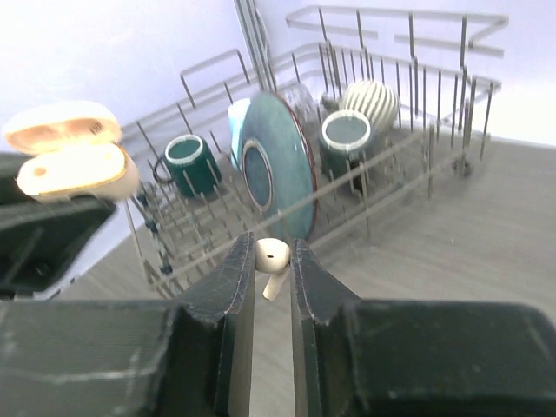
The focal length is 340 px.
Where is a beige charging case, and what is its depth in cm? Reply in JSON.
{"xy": [72, 138], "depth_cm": 17.0}
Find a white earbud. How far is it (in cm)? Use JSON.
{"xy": [271, 251], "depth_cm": 14.3}
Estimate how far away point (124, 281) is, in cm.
57.1
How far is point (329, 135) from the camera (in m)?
0.51
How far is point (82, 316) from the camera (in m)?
0.03
